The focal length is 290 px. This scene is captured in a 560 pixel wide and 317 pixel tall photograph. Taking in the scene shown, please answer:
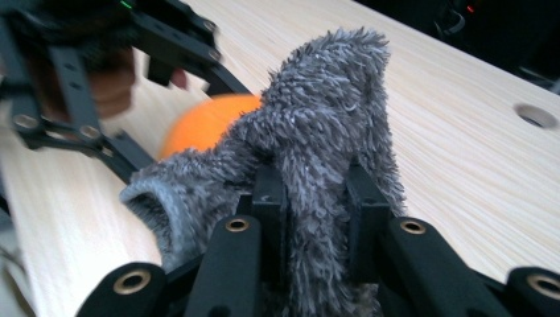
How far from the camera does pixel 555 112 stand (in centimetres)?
37.0

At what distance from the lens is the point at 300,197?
0.08 metres

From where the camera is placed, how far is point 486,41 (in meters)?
1.49

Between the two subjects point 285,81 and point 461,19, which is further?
point 461,19

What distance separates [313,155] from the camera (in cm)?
8.5

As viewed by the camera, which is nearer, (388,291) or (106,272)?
(388,291)

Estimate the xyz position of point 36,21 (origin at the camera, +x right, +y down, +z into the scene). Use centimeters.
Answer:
(-11.4, -6.4, 13.4)

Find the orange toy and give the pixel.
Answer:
(198,122)

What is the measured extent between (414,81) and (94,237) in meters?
0.41

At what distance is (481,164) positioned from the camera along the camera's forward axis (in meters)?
0.29

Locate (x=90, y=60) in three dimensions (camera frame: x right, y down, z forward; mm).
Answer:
(-103, -53, 155)

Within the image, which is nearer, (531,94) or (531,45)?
(531,94)

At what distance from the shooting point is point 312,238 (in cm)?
7.8

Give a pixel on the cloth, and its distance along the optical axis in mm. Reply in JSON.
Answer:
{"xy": [322, 112], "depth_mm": 84}

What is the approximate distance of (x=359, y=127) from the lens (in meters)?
0.09

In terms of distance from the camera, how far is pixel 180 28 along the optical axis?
0.18 meters

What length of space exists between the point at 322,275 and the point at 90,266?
0.19 meters

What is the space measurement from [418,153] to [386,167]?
8.77 inches

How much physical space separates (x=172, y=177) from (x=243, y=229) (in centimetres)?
4.1
